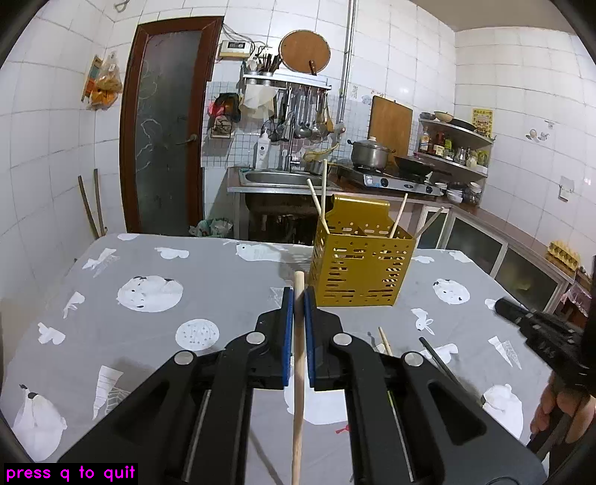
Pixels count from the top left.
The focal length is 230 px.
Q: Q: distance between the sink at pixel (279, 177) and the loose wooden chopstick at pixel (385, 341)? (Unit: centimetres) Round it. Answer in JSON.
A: {"result_cm": 115}
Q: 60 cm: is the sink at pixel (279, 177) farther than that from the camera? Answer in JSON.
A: {"result": true}
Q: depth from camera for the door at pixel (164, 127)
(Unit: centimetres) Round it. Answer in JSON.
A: {"result_cm": 122}
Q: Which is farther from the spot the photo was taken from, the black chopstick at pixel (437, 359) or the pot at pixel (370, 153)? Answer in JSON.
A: {"result": "pot"}
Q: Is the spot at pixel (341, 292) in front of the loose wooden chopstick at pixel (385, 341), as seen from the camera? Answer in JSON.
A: {"result": false}
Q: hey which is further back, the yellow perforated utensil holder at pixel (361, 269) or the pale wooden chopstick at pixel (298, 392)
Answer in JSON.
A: {"result": "yellow perforated utensil holder"}
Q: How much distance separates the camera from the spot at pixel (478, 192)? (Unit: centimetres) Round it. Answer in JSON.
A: {"result_cm": 154}
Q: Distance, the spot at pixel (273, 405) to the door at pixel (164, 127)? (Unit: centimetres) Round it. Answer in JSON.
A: {"result_cm": 163}
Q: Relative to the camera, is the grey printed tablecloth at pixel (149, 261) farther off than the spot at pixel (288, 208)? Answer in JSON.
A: {"result": false}
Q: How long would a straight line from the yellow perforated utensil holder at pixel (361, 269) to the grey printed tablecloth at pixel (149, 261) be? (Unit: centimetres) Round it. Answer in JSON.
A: {"result_cm": 39}
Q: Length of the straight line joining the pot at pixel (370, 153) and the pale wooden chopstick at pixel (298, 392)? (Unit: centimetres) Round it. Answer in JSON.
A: {"result_cm": 140}
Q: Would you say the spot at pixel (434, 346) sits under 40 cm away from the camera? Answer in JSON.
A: {"result": true}
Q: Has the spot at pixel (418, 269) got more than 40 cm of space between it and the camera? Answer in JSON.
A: {"result": true}
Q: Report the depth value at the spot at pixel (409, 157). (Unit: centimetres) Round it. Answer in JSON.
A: {"result_cm": 144}
